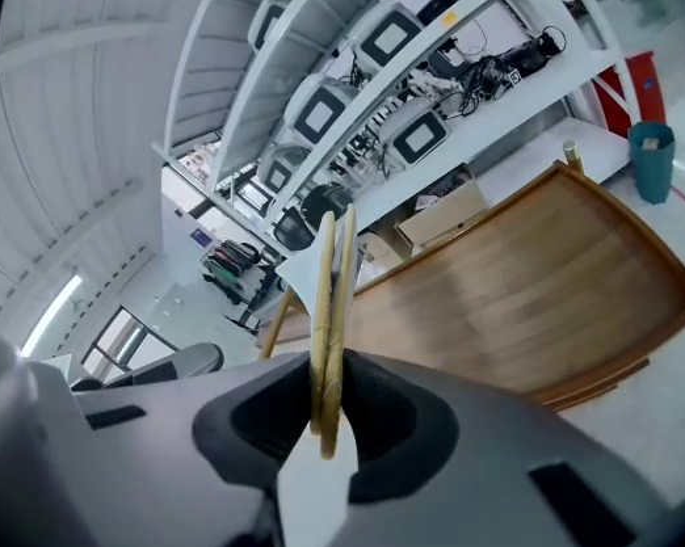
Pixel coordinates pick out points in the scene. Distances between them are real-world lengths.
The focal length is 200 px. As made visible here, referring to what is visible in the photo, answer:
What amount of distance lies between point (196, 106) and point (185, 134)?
0.210m

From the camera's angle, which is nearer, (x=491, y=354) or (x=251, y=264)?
(x=491, y=354)

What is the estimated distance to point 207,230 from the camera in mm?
3884

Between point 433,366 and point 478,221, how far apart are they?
0.252 metres

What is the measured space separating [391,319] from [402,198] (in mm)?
612

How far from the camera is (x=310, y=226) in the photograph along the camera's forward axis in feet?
4.600

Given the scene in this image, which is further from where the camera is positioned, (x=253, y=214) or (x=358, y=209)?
(x=253, y=214)

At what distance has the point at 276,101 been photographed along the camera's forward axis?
0.876 meters

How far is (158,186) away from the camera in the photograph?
73.27 inches

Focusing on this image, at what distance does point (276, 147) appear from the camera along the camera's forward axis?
98.6 centimetres

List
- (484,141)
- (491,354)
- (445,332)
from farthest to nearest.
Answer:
1. (484,141)
2. (445,332)
3. (491,354)

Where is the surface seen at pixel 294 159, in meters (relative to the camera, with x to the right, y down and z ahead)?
(-0.276, -0.665, 1.021)

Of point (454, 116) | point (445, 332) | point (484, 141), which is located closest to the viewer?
point (445, 332)

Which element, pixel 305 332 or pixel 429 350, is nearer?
pixel 429 350

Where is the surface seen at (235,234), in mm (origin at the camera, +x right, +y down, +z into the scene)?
(-2712, -973, 4537)

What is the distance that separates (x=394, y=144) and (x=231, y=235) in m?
4.747

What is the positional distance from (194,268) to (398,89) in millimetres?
4280

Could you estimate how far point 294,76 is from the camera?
779 mm

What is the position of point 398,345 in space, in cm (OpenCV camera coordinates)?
(9.6, 12.4, 32.8)

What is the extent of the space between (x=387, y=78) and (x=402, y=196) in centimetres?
46.5

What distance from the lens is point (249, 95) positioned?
0.583 m

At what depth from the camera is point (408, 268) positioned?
0.413 meters

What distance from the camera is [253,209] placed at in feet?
17.061
